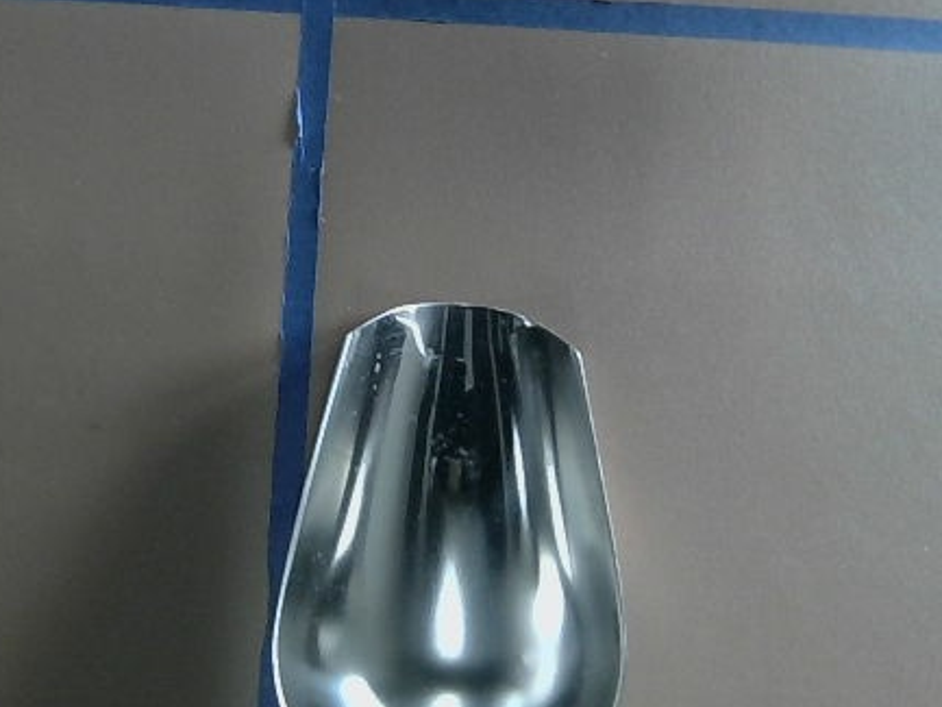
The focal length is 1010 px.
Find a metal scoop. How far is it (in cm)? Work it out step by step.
Position in the image: (451, 599)
Endpoints: (279, 591), (618, 591)
Size in pixels = 618 - 279 = 339 px
Real size ~ 10.2 cm
Depth = focal length * real size / size in pixels = 1010 * 10.2 / 339 = 30.4 cm
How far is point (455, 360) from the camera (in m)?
0.304
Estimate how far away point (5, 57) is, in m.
0.315
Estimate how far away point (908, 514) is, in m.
0.318
